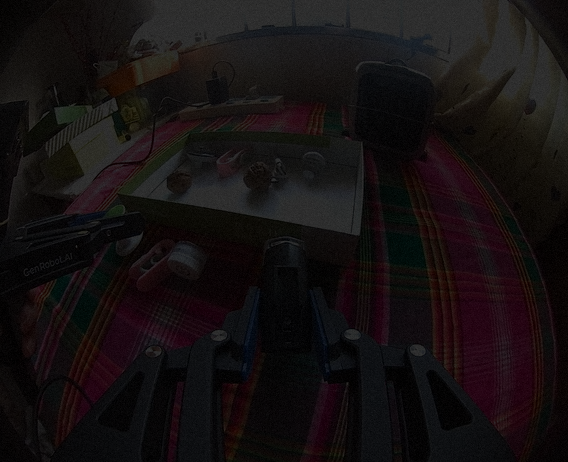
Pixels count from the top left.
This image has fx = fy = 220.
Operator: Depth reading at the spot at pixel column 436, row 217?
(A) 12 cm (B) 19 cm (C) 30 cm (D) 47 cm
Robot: B
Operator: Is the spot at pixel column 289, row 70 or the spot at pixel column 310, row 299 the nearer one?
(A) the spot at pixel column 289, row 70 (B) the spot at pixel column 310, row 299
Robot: B
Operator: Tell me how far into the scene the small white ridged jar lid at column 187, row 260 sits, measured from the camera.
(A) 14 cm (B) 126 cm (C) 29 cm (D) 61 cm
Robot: A
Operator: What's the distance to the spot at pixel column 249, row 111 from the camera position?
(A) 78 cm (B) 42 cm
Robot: B
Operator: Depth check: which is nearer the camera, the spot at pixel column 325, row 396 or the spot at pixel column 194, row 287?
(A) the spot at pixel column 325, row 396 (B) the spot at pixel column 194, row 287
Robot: A
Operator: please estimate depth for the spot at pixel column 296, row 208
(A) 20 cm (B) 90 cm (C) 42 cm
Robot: A
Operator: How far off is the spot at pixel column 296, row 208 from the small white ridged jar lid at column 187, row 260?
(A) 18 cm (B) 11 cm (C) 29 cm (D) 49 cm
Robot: B
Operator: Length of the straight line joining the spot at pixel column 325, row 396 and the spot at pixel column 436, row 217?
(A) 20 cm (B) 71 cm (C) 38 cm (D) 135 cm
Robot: A
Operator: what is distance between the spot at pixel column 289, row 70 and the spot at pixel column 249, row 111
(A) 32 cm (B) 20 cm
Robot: B
